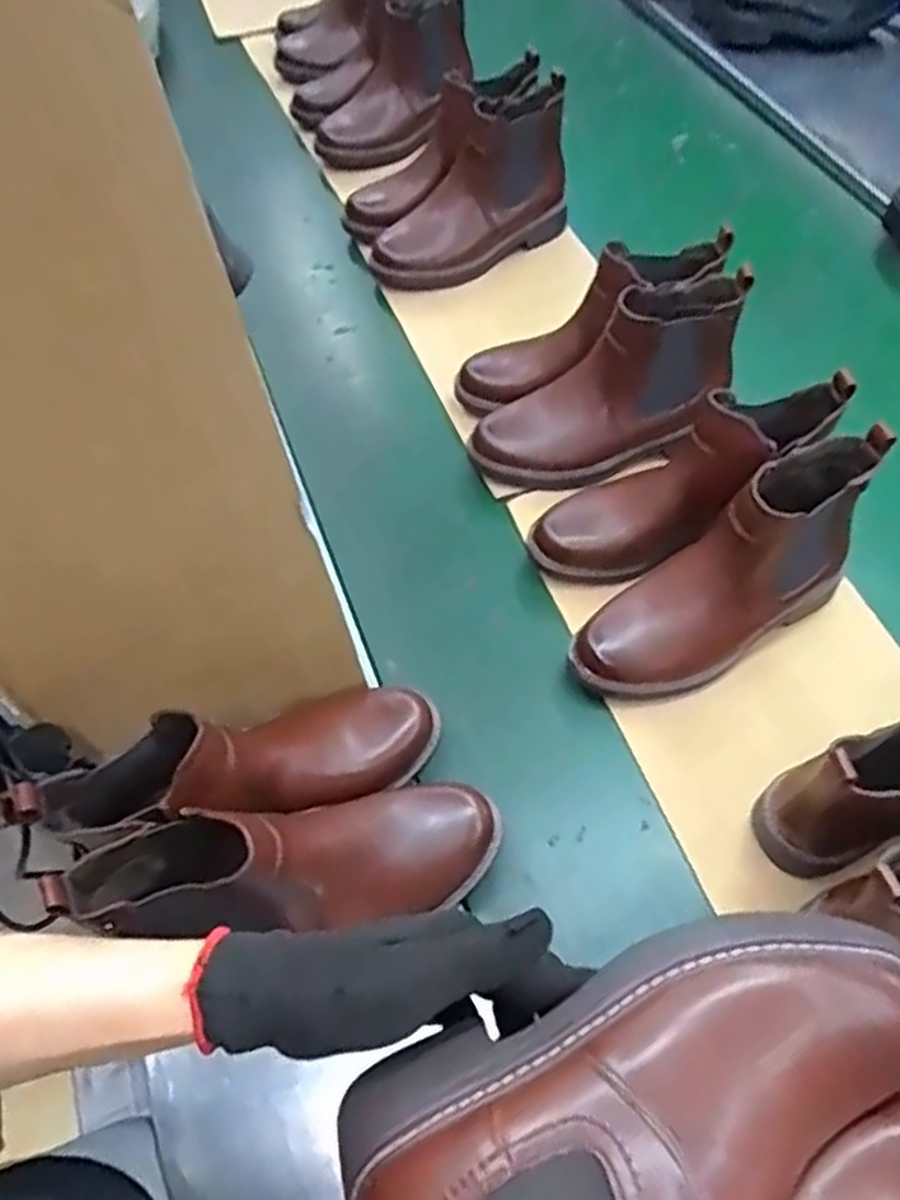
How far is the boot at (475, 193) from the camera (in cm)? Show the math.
Opposite edges: (562, 75), (406, 290)
True span ~ 31.3 cm
Span in pixels = sqrt((562 - 406)**2 + (290 - 75)**2) = 266 px
Focal length ~ 840 px
Depth = focal length * true span / span in pixels = 840 * 31.3 / 266 = 98.8 cm
